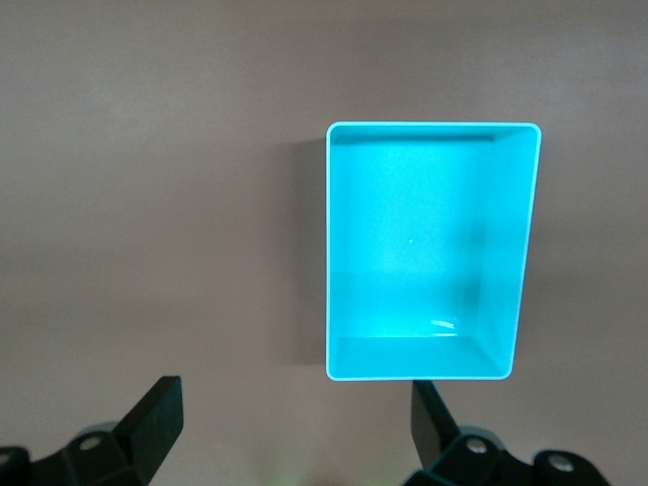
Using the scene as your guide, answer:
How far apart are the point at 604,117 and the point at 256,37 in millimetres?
433

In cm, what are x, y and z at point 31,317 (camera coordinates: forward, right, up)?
(53.7, -40.8, -10.1)

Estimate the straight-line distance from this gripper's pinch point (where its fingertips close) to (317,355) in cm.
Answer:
39.6

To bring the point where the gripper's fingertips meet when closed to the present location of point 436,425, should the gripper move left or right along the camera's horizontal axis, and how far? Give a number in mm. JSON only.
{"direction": "right", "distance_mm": 44}

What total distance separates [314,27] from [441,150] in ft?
0.691

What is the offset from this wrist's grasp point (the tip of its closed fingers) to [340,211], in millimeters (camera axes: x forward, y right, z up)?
(337, 29, 102)

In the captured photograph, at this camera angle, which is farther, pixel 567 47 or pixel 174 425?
pixel 567 47

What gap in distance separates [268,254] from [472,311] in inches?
11.27

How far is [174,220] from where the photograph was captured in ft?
1.657

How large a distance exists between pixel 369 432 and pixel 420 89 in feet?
1.573

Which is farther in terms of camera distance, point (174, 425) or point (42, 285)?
point (42, 285)

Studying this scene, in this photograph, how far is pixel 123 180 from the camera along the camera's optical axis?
0.494 meters

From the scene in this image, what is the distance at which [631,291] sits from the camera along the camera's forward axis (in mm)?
523

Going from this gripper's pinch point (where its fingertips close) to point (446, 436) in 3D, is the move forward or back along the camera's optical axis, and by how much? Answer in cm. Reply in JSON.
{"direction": "back", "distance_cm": 5.1}

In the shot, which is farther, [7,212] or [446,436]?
[7,212]

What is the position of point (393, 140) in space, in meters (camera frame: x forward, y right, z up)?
(0.481, 0.082, 0.128)

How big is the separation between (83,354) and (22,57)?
0.389 meters

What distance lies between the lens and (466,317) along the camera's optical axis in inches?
21.11

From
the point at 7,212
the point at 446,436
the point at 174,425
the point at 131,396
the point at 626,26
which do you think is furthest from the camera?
the point at 131,396

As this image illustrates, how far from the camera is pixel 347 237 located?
1.670ft

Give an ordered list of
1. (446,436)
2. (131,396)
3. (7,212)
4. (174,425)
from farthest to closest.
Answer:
1. (131,396)
2. (7,212)
3. (174,425)
4. (446,436)

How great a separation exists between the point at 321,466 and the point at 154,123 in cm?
53.8

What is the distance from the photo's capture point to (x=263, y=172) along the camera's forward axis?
49.1cm

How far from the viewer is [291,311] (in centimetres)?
53.3

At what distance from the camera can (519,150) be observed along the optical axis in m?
0.434

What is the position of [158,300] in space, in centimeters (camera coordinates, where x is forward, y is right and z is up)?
(52.9, -22.8, -7.5)

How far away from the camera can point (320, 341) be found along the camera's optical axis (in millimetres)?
543
